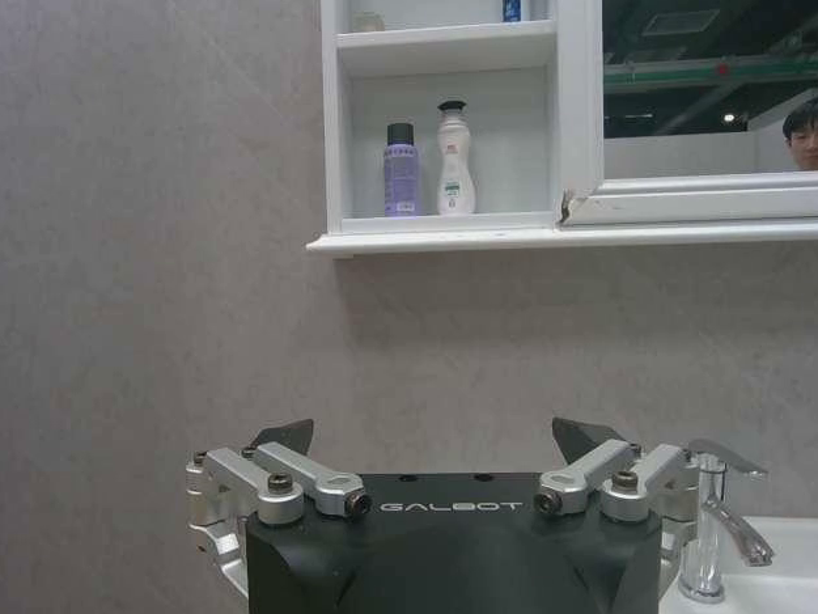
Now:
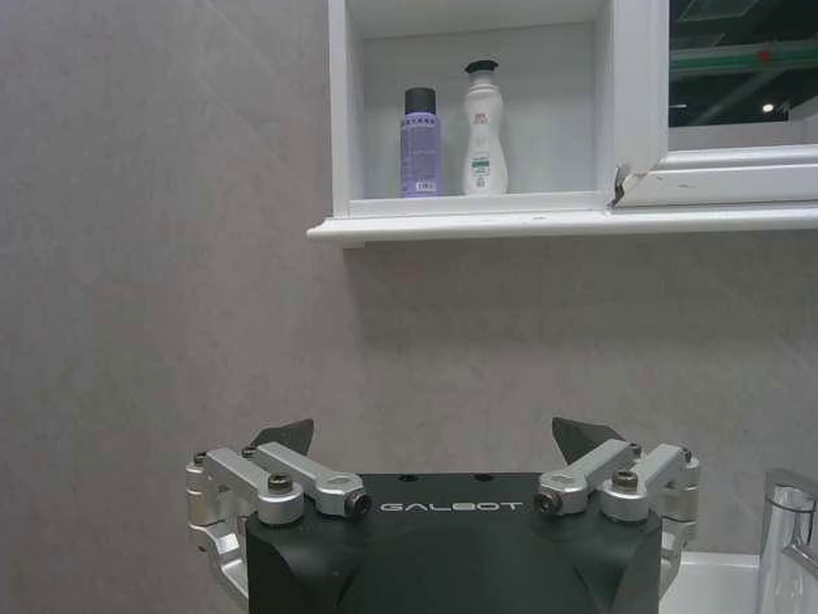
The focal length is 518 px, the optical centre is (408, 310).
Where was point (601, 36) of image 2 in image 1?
[552, 81]
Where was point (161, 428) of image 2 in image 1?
[170, 421]
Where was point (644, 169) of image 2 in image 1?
[585, 194]
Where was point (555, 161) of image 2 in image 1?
[516, 184]
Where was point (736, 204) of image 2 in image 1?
[660, 223]
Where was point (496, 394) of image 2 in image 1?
[468, 385]
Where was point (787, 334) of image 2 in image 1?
[708, 329]
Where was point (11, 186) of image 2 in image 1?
[29, 204]
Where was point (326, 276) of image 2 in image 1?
[319, 284]
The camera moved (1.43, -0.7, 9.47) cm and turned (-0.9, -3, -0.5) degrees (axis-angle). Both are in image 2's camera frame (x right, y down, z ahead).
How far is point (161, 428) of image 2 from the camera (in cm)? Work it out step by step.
Same point in image 1: (170, 421)
Lens distortion: small
Without the rotation = (170, 421) rotated by (0.9, 3, 0.5) degrees = (202, 408)
Parallax in x = 202 - 161 = 41 px
Pixels from centre = 202 - 408 = -206 px
Depth = (focal length × move right - pixels from centre × move ahead) / parallax = (518 × 1.43 - (-206) × 9.47) / 41 = (740.74 - (-1950.82)) / 41 = 2691.56 / 41 = 65.6 cm
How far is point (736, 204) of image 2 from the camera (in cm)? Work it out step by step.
Same point in image 1: (660, 223)
Lens distortion: small
Without the rotation = (660, 223) rotated by (0.9, 3, 0.5) degrees = (696, 214)
Parallax in x = 696 - 736 = -40 px
Pixels from centre = 696 - 408 = 288 px
Depth = (focal length × move right - pixels from centre × move ahead) / parallax = (518 × 1.43 - 288 × 9.47) / (-40) = (740.74 - 2727.36) / (-40) = -1986.62 / (-40) = 49.7 cm
